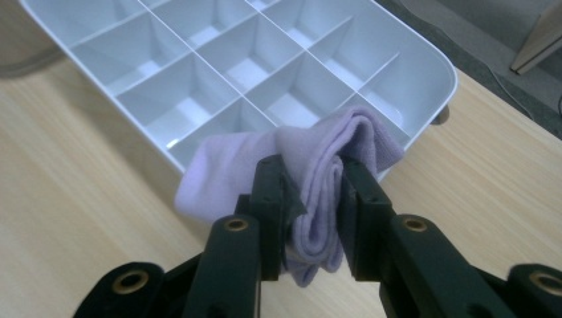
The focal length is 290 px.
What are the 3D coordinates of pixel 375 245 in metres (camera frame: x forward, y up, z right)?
(0.075, -0.022, 0.025)

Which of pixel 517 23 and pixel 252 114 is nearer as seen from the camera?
pixel 252 114

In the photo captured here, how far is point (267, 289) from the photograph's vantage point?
0.768 ft

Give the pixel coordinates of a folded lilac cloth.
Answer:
[312, 179]

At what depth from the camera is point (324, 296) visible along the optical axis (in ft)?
0.785

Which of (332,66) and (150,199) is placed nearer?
(150,199)

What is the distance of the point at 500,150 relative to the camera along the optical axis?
0.323m

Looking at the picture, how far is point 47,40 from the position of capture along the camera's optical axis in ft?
0.952

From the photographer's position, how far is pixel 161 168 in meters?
0.258

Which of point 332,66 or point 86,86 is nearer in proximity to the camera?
point 86,86

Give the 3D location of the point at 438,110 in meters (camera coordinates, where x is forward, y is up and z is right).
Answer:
(0.228, 0.039, 0.126)

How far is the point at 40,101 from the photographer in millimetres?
266

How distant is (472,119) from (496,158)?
50 mm

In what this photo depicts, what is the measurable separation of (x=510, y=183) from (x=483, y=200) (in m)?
0.045

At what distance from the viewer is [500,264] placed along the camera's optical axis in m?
0.272

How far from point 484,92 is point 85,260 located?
45.7 centimetres

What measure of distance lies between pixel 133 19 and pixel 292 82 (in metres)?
0.154

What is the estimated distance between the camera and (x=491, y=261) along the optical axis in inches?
10.72
